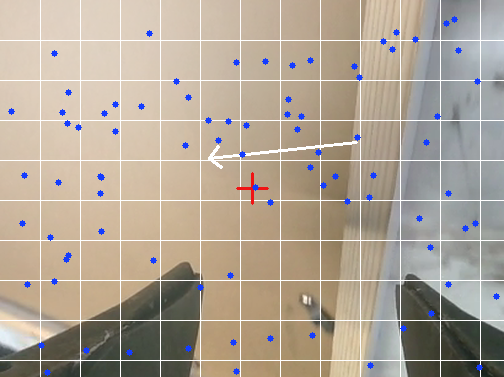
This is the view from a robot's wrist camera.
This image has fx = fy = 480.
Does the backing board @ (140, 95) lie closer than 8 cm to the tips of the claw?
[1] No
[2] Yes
1
